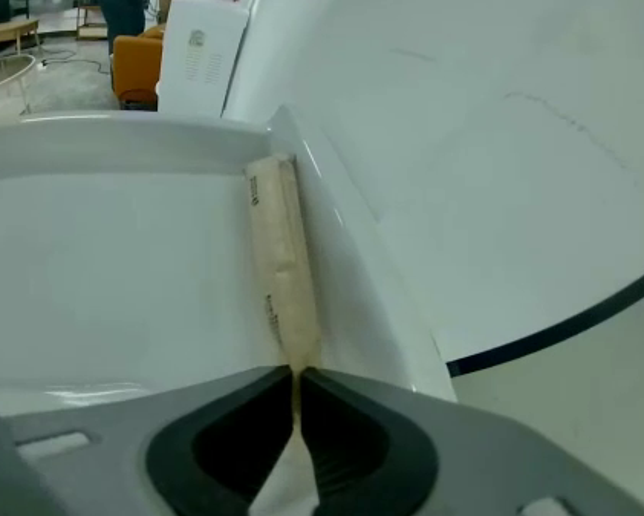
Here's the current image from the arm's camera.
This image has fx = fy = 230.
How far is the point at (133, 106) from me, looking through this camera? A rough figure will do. ~897 millimetres
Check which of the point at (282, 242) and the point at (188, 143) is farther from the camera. the point at (188, 143)
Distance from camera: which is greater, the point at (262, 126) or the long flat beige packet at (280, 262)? the point at (262, 126)
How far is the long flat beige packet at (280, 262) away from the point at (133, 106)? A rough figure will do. ~1525 millimetres
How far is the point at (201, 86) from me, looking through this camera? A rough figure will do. ~602 millimetres
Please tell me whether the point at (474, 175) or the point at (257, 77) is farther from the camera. the point at (257, 77)
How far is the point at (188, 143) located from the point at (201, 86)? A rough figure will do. ~713 millimetres
